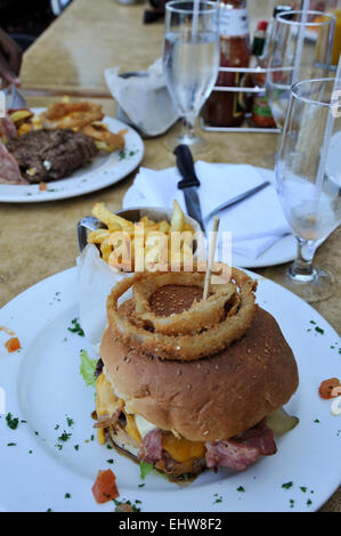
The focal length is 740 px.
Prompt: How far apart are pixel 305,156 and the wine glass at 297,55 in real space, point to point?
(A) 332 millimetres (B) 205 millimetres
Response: B

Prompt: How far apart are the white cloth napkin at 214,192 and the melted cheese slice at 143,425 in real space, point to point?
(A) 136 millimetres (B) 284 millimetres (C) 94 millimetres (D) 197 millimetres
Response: B

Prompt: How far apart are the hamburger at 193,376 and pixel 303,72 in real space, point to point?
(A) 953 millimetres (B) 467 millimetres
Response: B

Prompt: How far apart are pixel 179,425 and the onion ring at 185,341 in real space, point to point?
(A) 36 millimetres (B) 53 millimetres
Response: B

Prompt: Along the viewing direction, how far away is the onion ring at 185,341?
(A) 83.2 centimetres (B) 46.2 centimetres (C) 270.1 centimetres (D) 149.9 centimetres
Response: B

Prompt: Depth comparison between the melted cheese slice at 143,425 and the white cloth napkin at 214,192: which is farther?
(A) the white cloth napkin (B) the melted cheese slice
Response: A

